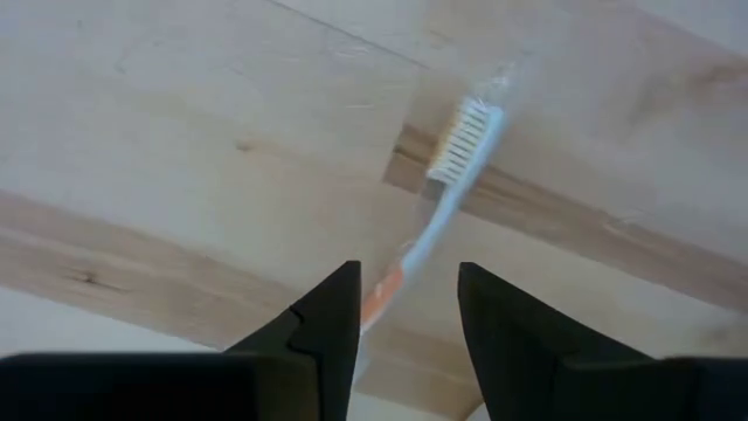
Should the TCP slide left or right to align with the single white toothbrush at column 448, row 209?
right
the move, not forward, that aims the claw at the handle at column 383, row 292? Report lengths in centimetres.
0.7 centimeters to the left, 2.7 centimeters down
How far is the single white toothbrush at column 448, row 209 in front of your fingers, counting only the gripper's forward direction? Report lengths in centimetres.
~3.6 centimeters
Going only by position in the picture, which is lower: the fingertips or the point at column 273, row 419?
the point at column 273, row 419
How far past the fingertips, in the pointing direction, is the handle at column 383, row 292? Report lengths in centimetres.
~3.3 centimeters
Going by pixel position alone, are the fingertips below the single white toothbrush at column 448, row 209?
yes
